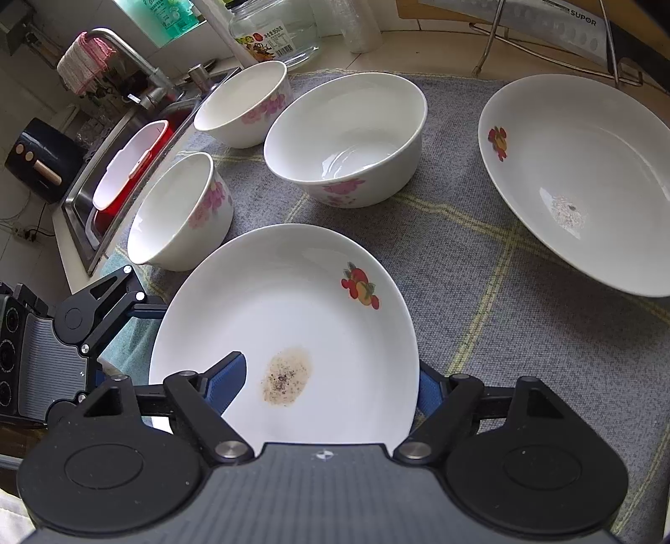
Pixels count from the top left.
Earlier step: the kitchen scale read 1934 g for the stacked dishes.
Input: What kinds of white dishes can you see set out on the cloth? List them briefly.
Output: Bowls and plates
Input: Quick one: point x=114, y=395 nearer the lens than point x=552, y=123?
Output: Yes.
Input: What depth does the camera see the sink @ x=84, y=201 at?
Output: About 0.715 m.
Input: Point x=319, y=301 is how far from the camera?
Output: About 0.188 m.
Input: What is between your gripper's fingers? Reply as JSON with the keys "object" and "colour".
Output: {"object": "plate", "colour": "white"}
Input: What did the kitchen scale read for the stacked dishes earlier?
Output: 1934 g
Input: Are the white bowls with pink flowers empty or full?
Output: Empty
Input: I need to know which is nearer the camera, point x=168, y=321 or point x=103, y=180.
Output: Point x=168, y=321.
